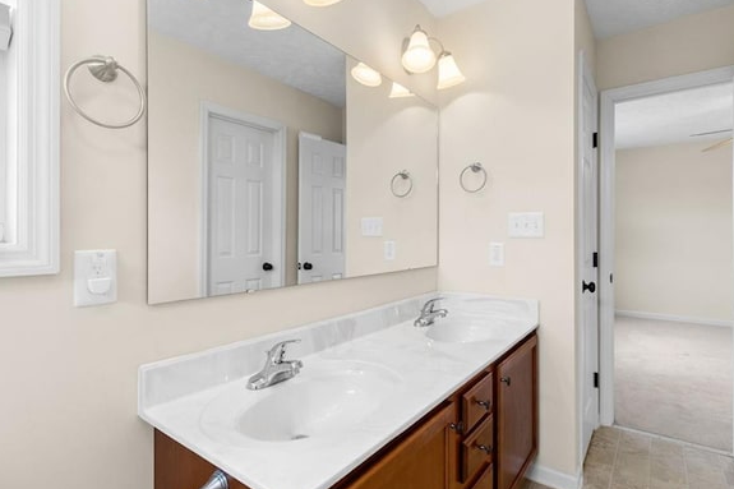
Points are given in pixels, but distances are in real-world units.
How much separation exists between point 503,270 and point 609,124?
1381 mm

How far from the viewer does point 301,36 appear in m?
1.39

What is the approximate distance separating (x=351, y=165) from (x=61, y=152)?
98 cm

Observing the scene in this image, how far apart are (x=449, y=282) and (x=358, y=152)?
92 cm

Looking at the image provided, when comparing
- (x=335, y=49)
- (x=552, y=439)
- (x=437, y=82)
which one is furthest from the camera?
(x=437, y=82)

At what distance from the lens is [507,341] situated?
1514 mm

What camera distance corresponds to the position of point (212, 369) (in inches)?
43.0

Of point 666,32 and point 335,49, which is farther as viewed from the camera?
point 666,32

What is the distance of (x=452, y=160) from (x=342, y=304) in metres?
1.07

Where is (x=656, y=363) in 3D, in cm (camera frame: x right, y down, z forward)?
(272, 111, 351)

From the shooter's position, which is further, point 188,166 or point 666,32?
point 666,32

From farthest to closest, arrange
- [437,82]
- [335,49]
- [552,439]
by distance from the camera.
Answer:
[437,82] → [552,439] → [335,49]

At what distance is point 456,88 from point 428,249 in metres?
0.90

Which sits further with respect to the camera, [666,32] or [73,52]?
[666,32]

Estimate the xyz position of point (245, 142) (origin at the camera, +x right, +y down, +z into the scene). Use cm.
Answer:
(-37, -32, 121)

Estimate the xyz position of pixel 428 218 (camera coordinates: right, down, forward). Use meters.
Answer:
(0.34, -0.14, 2.10)

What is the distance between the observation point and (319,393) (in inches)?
46.6

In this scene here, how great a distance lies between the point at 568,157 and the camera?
5.72 feet

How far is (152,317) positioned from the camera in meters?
0.99

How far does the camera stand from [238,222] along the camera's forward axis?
1183 millimetres

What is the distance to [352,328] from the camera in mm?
1562

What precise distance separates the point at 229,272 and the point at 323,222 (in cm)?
44

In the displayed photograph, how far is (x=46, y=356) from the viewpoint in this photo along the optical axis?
830 mm
